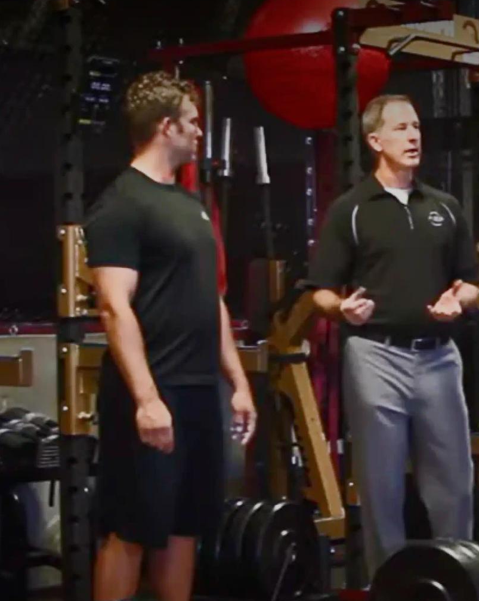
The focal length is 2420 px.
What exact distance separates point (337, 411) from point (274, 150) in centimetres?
179

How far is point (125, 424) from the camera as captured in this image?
5.37 m

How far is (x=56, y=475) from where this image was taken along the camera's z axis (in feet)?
26.3

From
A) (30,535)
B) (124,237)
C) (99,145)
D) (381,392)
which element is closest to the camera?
(124,237)

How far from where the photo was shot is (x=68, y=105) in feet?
22.6

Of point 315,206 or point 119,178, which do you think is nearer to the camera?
point 119,178

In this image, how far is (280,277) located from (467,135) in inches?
112

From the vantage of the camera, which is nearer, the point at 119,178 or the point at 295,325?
the point at 119,178

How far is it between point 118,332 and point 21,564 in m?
2.92

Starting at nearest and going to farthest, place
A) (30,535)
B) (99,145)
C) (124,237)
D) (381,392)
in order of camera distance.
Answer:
1. (124,237)
2. (381,392)
3. (30,535)
4. (99,145)

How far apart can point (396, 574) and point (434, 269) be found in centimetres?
87

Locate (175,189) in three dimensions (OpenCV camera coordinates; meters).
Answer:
(-0.15, -0.25, 5.49)

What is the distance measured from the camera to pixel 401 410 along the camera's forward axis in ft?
21.6

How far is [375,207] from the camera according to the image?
6.75 metres

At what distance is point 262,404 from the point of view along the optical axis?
385 inches

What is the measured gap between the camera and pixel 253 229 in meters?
10.8

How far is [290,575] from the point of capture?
26.8 ft

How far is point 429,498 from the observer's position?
6.69m

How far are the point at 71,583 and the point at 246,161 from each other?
14.8ft

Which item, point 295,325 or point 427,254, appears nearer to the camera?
point 427,254

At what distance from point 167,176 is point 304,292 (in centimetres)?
326

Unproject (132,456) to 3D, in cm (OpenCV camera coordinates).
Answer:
(-24, 34, 533)

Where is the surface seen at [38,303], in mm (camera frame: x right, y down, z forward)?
(-798, 12, 9635)
